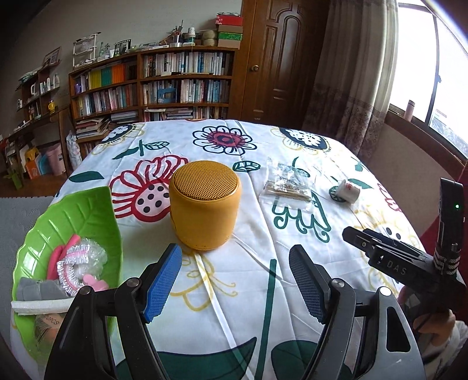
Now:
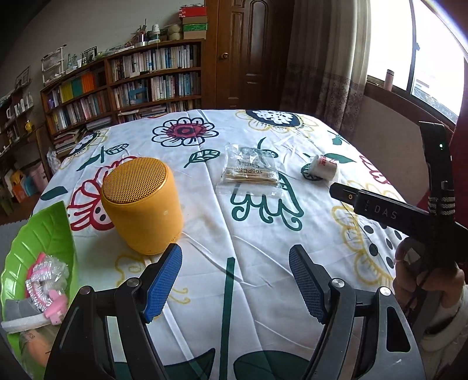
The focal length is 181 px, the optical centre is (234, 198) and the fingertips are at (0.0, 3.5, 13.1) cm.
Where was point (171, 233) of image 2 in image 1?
[227, 233]
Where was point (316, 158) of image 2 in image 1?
[343, 182]
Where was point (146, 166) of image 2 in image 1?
[217, 170]
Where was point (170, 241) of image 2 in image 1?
[224, 239]
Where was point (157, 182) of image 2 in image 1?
[232, 186]
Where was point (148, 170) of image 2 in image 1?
[221, 174]
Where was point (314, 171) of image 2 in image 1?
[340, 193]
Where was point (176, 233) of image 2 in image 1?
[230, 233]
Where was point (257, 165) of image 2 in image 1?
[294, 182]
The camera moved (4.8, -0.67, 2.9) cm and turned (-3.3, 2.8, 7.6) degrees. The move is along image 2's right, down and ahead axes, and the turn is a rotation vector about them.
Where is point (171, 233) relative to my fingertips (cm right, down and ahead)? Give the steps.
In image 1: (227, 233)
Lens distortion: too large to triangulate
Depth ≈ 16.2 cm
Right of the camera ≈ -6.0 cm
Down from the camera ≈ 3.4 cm
From the fingertips = (right, down, depth) − fingertips = (-6.0, 3.4, 16.2) − (0.0, 3.5, 13.1) = (-6.0, -0.1, 3.1) cm
Between the fingers? no
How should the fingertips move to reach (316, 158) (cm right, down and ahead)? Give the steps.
In image 1: (343, 182)
Lens distortion: too large to triangulate
Depth ≈ 26.6 cm
Right of the camera ≈ 13.3 cm
Down from the camera ≈ -6.4 cm
From the fingertips = (right, down, depth) − fingertips = (13.3, -6.4, 26.6) − (0.0, 3.5, 13.1) = (13.3, -9.9, 13.5) cm
Between the fingers? no
